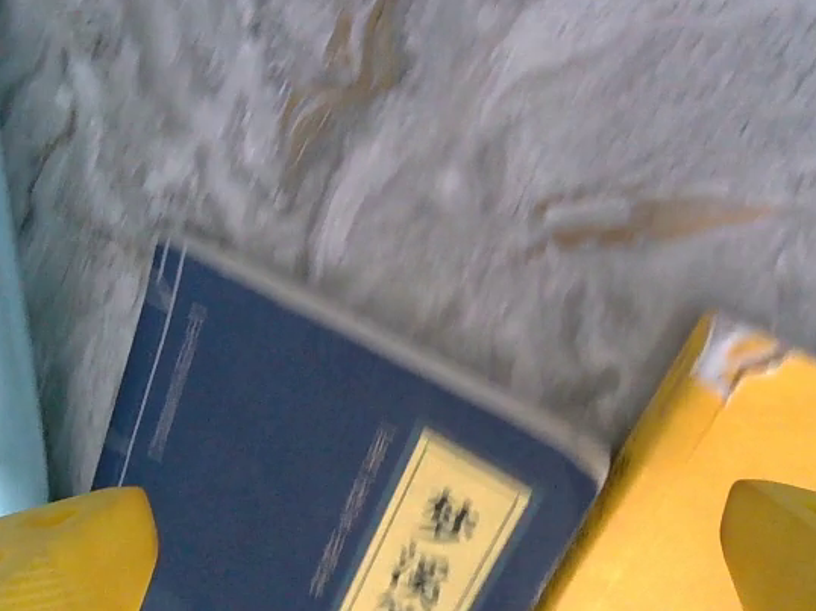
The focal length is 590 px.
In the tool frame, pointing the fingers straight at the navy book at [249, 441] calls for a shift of 2.0 inches to the left and 1.3 inches down.
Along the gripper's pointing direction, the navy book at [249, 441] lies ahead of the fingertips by 2.3 inches.
